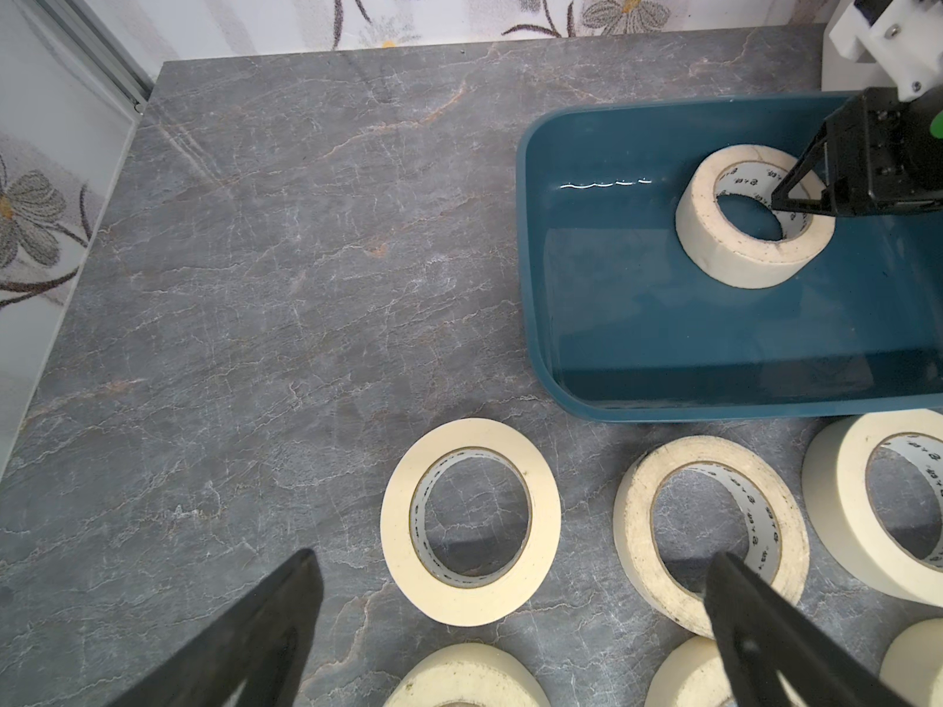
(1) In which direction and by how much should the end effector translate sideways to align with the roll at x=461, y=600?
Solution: 28 mm left.
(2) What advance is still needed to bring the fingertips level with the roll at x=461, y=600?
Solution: 86 mm.
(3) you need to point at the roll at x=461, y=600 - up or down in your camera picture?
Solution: Down.
